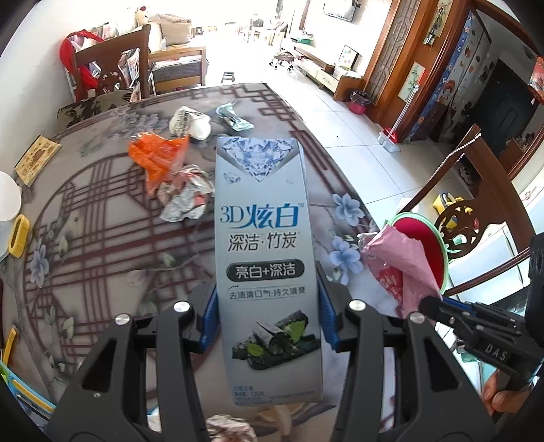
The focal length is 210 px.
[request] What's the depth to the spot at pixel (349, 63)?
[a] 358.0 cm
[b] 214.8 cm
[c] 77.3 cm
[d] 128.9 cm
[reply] b
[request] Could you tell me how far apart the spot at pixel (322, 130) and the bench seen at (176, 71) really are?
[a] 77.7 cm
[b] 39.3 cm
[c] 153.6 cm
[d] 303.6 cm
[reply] c
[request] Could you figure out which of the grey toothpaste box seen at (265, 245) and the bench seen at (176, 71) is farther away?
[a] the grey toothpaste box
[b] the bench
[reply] b
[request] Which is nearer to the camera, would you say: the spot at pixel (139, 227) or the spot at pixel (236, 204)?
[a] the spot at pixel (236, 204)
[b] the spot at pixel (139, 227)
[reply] a
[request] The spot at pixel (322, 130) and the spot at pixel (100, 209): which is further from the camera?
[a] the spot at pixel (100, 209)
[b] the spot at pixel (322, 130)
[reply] b
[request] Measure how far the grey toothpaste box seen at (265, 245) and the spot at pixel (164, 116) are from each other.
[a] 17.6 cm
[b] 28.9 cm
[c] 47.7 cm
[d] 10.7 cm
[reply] c
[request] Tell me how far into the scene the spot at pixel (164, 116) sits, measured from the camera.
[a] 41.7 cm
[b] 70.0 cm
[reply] a
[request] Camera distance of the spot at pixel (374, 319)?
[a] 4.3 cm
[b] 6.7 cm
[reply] b
